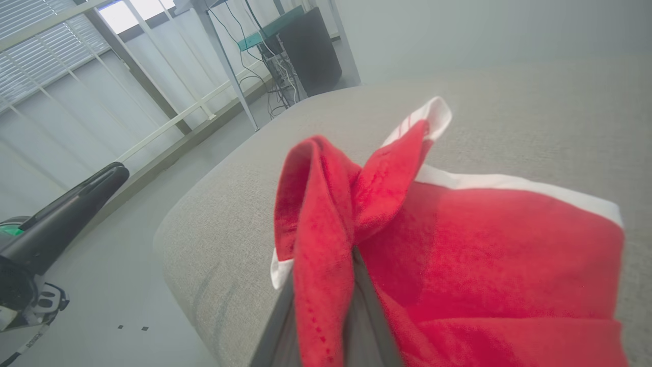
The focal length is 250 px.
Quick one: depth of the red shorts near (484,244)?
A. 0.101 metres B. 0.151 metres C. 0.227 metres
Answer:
B
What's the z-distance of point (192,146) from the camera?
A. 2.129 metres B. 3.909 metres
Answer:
A
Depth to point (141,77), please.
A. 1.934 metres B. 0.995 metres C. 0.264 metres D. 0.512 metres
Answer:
A
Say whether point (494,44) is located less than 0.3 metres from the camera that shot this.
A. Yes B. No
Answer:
B
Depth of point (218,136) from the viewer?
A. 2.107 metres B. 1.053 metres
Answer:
A
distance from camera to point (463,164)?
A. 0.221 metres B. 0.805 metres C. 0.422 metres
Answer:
A
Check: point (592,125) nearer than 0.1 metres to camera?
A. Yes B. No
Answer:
B
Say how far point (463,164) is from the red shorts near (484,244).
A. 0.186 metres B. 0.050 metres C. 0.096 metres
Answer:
C
